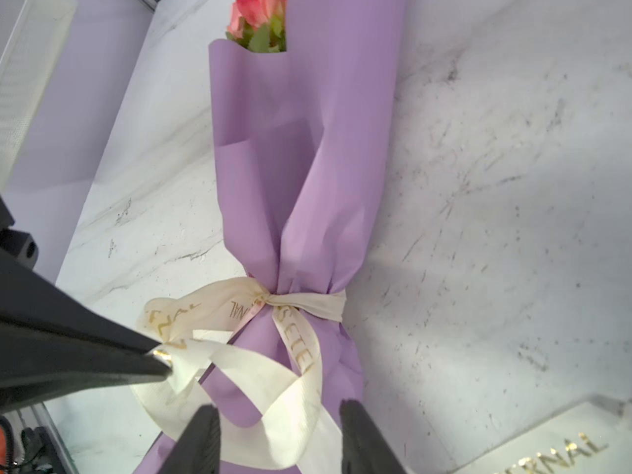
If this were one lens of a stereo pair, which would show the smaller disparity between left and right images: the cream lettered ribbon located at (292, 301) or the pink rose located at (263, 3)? The pink rose.
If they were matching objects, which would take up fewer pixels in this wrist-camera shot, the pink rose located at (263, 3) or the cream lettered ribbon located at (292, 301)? The pink rose.
